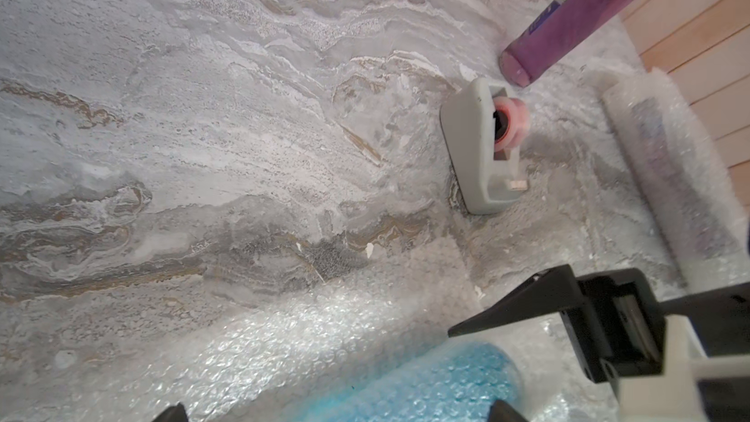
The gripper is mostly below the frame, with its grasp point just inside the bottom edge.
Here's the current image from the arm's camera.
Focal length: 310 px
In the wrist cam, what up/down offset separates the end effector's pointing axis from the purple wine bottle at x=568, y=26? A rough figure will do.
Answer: up 13 cm
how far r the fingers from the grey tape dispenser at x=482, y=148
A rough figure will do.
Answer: about 27 cm
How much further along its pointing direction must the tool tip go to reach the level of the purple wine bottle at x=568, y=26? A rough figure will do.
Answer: about 32 cm
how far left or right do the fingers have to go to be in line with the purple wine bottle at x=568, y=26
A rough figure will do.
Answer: right 25 cm
